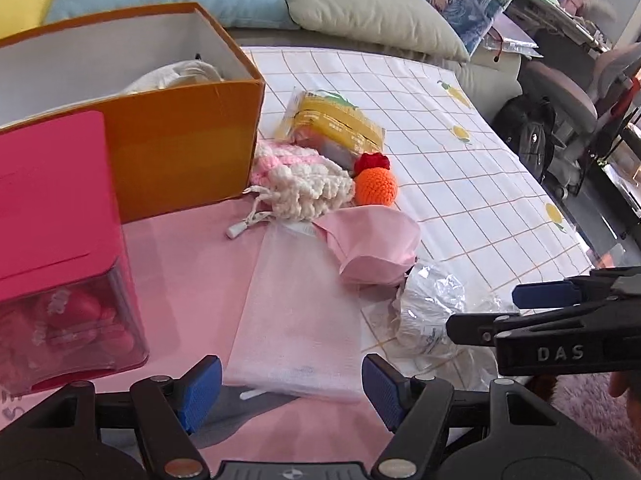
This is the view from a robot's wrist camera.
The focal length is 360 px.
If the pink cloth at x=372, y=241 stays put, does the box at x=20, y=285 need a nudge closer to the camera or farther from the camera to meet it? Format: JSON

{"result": "farther"}

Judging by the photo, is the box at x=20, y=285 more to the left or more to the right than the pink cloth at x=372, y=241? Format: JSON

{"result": "left"}

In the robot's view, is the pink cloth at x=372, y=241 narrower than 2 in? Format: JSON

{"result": false}

